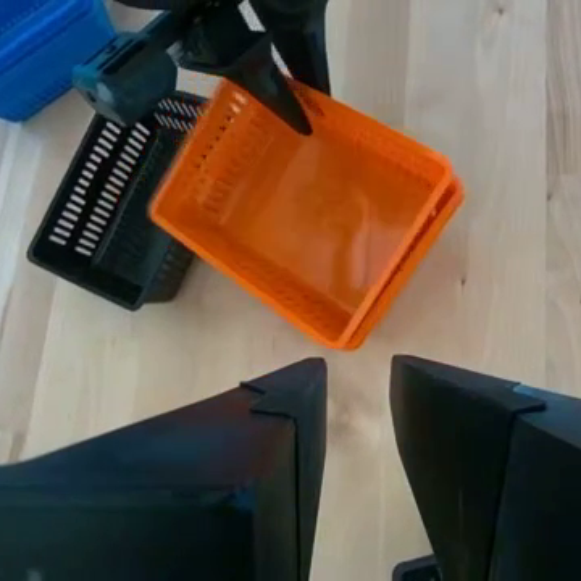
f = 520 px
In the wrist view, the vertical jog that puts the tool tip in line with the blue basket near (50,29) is 11.4 cm up.
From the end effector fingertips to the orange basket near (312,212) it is 27.0 cm.
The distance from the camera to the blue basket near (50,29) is 41.4 cm.
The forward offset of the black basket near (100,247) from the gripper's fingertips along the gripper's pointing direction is 30.3 cm.
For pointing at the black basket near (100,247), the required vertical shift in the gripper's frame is down.
